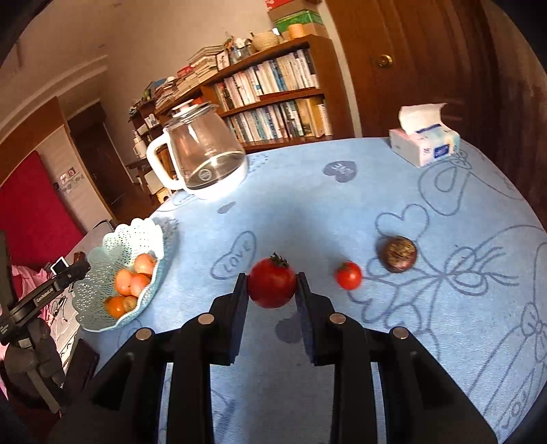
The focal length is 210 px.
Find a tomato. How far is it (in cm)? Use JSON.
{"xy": [272, 281], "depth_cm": 10.9}
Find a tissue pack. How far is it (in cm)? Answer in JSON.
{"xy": [422, 141], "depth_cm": 26.5}
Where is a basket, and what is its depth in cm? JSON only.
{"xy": [143, 236], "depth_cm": 33.0}
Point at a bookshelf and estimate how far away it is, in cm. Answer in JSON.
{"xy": [331, 88], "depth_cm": 82.9}
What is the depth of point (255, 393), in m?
0.137
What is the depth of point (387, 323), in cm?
15.0
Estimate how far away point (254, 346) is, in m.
0.175
